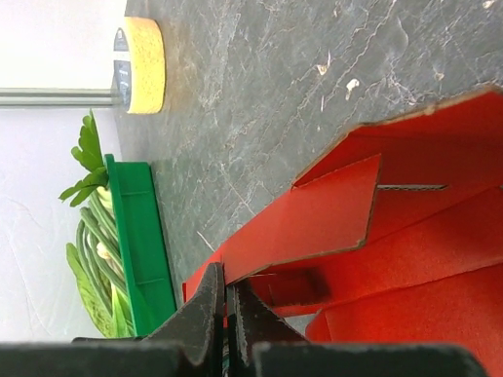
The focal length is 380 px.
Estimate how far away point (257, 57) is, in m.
0.26
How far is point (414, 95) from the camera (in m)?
0.15
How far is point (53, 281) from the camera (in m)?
0.72
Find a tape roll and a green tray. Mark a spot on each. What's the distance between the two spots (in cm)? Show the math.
Tape roll: at (138, 43), depth ≈ 41.4 cm
Green tray: at (140, 238), depth ≈ 52.1 cm
Gap across the image ≈ 21.7 cm
Depth gap = 52.1 − 41.4 = 10.7 cm
Straight-line distance = √(gap across the image² + depth gap²) = √(21.7² + 10.7²) = 24.2 cm
